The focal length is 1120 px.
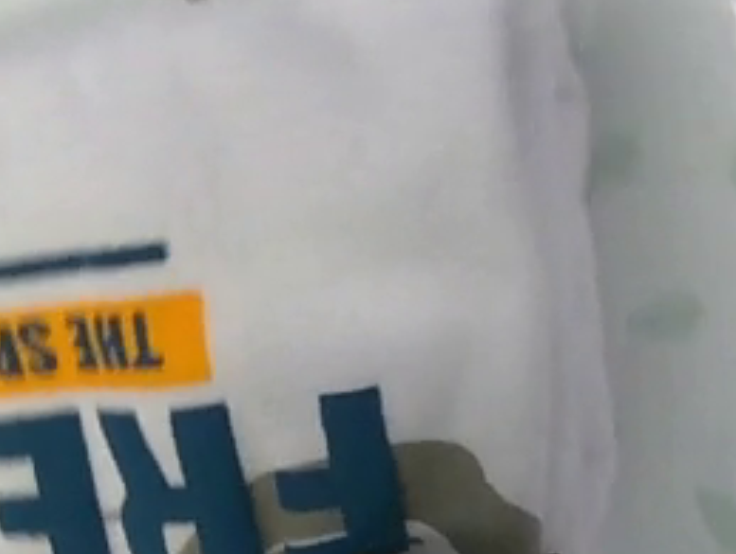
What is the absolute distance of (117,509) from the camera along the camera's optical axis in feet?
0.57

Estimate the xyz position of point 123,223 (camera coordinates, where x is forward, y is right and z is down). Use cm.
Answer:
(16.6, -3.4, -0.7)

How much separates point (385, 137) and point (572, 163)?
26 mm

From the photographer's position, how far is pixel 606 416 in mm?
157

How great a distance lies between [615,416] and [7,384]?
0.09m

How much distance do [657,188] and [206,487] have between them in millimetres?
78

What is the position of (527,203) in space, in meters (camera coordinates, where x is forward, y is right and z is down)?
(0.155, 0.022, -0.010)

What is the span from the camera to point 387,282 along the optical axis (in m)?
0.15

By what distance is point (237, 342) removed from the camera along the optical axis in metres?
0.16

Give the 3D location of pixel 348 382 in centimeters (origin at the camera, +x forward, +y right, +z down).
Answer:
(15.4, -0.3, 1.4)

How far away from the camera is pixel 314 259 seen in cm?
15.7

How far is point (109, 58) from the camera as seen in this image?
17.0 centimetres

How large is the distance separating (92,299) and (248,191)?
28 mm

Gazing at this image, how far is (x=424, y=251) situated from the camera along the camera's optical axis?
0.16 m

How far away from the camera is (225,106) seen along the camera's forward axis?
0.16 metres

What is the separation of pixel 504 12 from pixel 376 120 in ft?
0.07

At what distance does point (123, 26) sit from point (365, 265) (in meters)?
0.05

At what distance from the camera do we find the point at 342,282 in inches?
6.11
